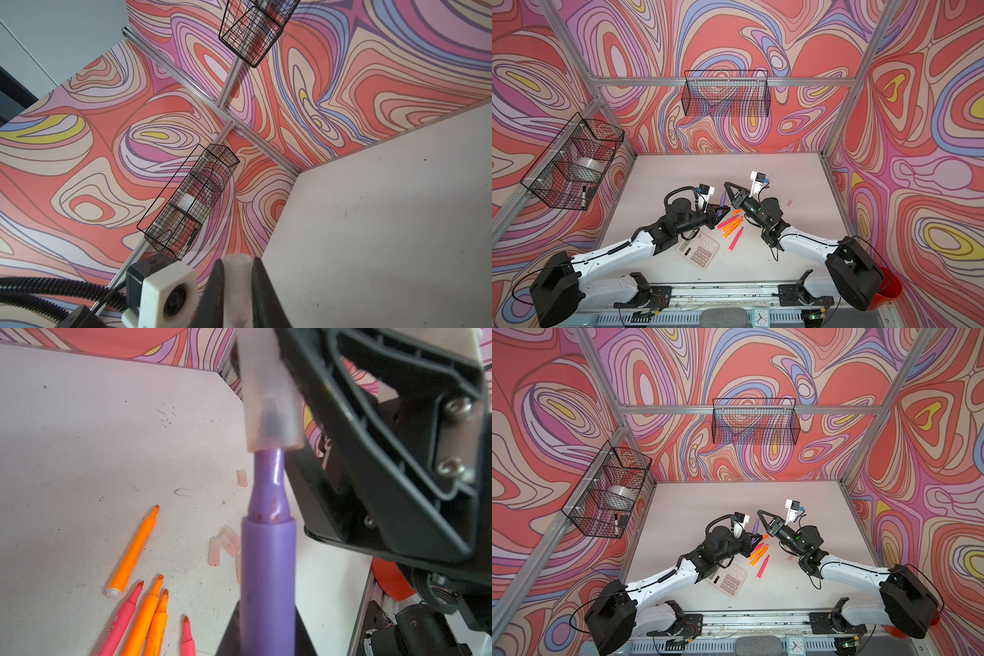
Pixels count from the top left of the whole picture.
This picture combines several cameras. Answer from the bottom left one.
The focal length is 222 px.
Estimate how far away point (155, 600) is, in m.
0.251
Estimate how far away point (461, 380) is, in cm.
7.3
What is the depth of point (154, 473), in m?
0.364
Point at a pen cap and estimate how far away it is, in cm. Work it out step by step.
Pixel: (267, 395)
Edge pixels: (239, 374), (287, 368)
Apparent size = sqrt((287 - 239)**2 + (374 - 368)**2) = 48 px
Real size ~ 1.3 cm
Depth = focal length * real size / apparent size = 222 * 1.3 / 48 = 6.0 cm
